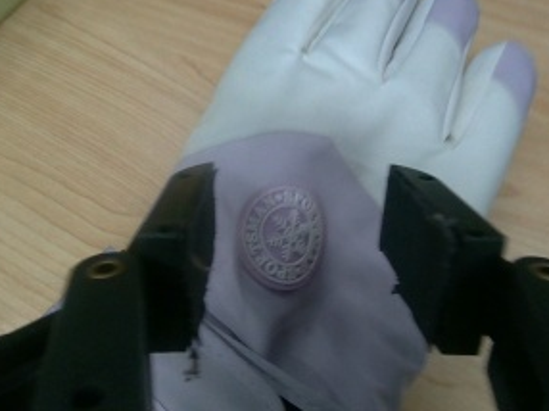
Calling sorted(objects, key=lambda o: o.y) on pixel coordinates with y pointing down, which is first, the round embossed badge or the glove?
the glove
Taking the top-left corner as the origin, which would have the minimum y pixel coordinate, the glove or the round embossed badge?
the glove
